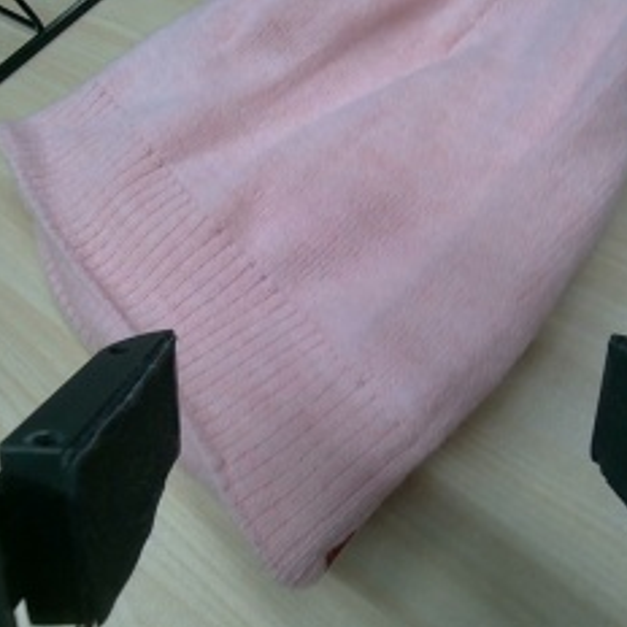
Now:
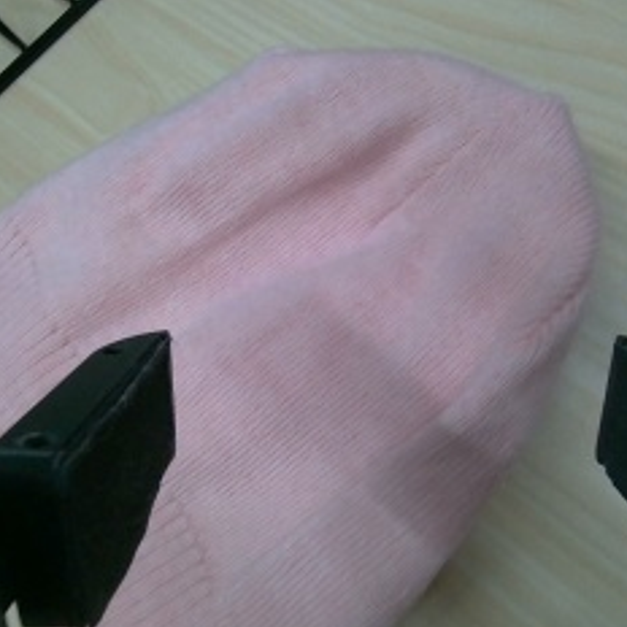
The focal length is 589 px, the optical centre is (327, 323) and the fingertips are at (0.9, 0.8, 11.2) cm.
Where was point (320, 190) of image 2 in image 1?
[396, 24]
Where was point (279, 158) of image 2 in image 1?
out of view
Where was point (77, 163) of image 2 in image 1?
[162, 29]
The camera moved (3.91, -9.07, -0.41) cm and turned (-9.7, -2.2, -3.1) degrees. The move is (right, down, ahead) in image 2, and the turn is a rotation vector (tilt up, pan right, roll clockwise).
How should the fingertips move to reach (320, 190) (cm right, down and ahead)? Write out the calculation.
Match in image 1: (396, 24)
Lens distortion: small
Corrected for the turn = (396, 24) rotated by (9.7, 2.2, 3.1) degrees = (449, -112)
Disparity in y = -112 − 190 = -302 px
Pixels from centre = -112 − 323 = -435 px
Depth = (focal length × move down − pixels from centre × move ahead) / disparity = (589 × (-9.07) − (-435) × (-0.41)) / (-302) = (-5342.23 − 178.35) / (-302) = -5520.58 / (-302) = 18.3 cm
Right of the camera = (x − centre x) × depth / focal length = (320 − 327) × 18.3 / 589 = -0.2 cm
Down from the camera = (y − centre y) × depth / focal length = (190 − 323) × 18.3 / 589 = -4.1 cm
Offset = (right, down, depth) − fingertips = (-0.2, -4.1, 18.3) − (0.9, 0.8, 11.2) = (-1.1, -4.9, 7.1) cm
Between the fingers? no
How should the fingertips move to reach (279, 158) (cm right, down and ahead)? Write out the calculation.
Match in image 1: out of view, so can't triangulate
Depth ≈ 17.9 cm
Right of the camera = (x − centre x) × depth / focal length = (279 − 327) × 17.9 / 589 = -1.5 cm
Down from the camera = (y − centre y) × depth / focal length = (158 − 323) × 17.9 / 589 = -5.0 cm
Offset = (right, down, depth) − fingertips = (-1.5, -5.0, 17.9) − (0.9, 0.8, 11.2) = (-2.4, -5.8, 6.7) cm
Between the fingers? no
